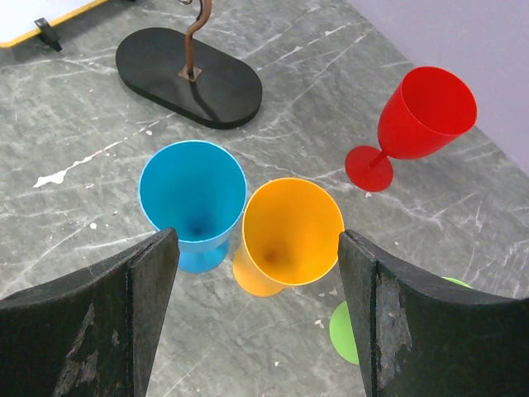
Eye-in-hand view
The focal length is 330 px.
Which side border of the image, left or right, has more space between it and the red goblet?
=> left
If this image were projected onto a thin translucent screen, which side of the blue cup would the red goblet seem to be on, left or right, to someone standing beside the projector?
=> right
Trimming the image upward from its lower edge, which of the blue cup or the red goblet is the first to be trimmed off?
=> the blue cup
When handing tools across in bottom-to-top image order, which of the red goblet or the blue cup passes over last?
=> the red goblet
